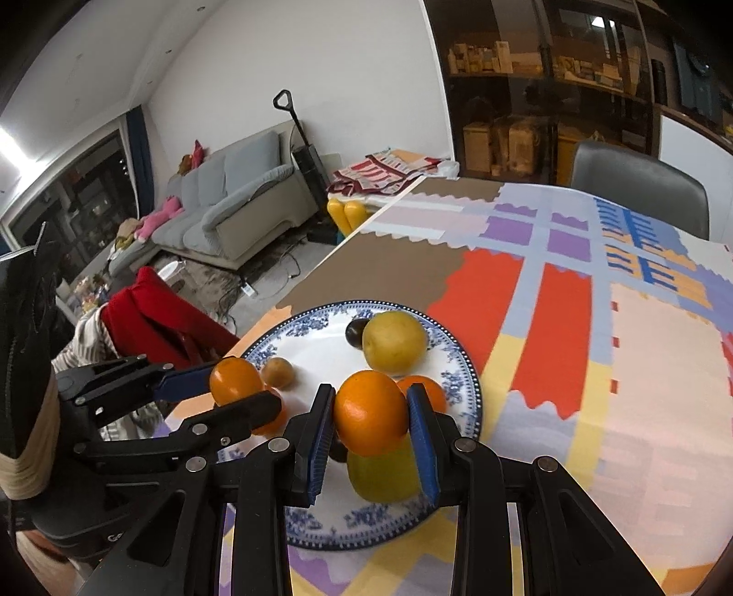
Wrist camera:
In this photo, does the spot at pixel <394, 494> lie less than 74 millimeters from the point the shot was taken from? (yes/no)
no
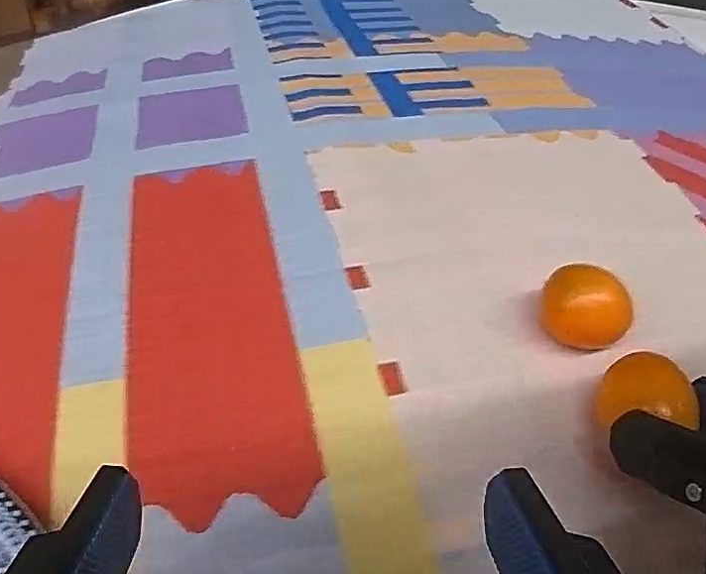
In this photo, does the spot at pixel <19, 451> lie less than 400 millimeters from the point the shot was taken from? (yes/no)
yes
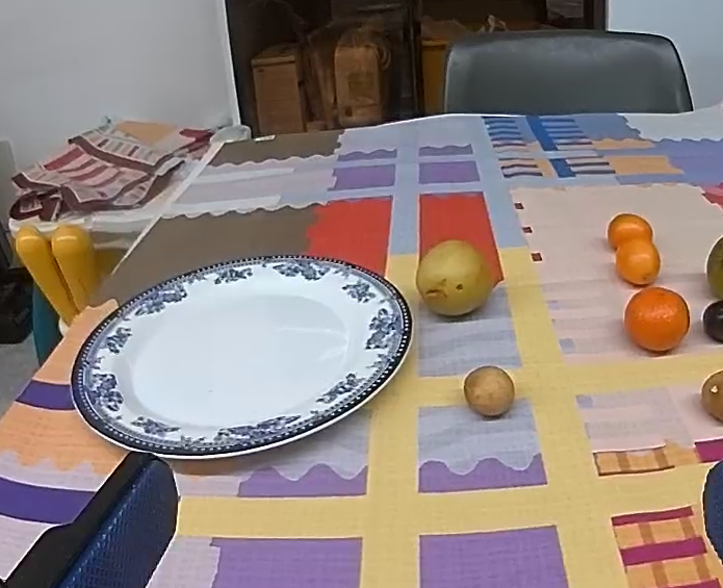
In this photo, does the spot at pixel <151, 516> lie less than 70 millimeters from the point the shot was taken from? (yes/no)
no
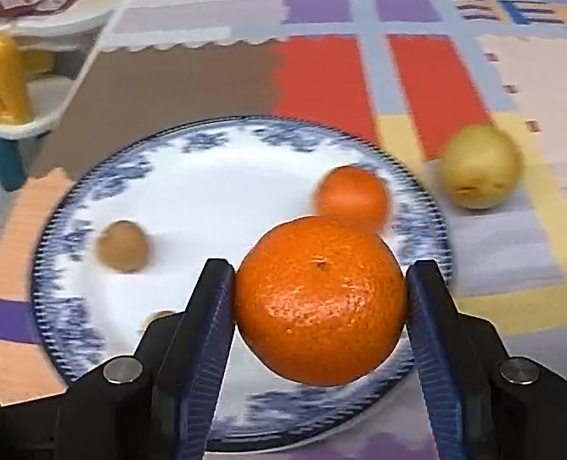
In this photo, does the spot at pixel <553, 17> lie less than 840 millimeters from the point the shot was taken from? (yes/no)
yes
